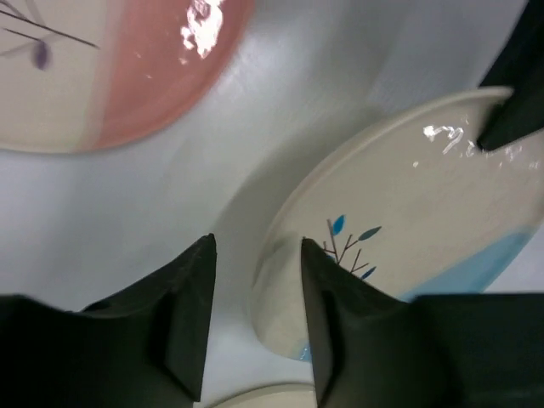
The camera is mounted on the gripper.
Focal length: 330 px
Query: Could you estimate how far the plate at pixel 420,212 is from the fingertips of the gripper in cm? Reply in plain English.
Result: Something like 9.9 centimeters.
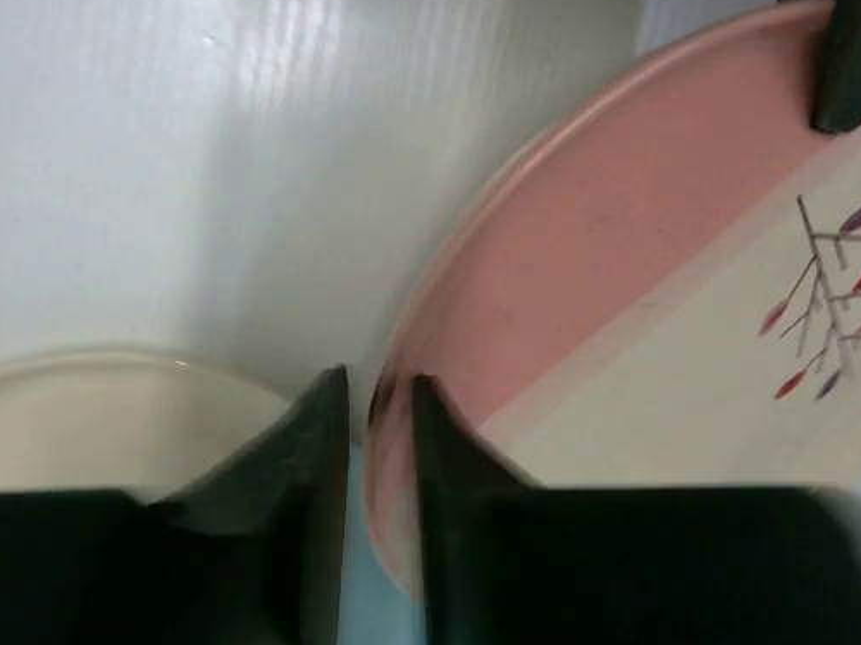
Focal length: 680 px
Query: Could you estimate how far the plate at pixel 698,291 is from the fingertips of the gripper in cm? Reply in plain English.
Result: Something like 10.6 centimeters.
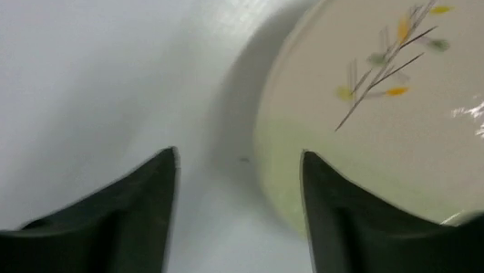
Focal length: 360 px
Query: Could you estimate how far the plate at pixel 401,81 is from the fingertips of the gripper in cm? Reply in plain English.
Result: Something like 11.7 centimeters.
